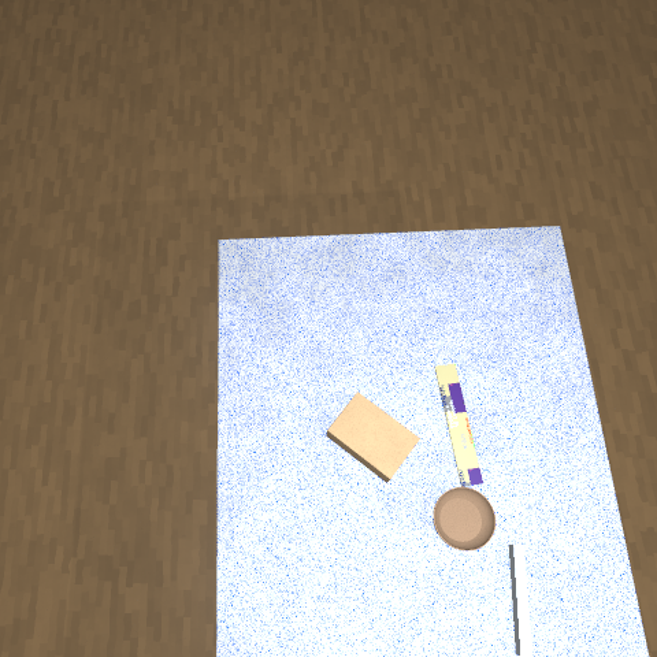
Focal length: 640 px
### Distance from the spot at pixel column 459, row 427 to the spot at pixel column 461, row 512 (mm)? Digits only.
128

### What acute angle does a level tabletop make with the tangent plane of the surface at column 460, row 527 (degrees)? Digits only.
0

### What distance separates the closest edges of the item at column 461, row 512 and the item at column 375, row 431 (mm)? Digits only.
71

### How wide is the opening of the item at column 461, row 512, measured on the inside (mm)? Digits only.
86

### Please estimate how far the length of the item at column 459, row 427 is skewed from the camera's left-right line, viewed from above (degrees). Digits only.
81

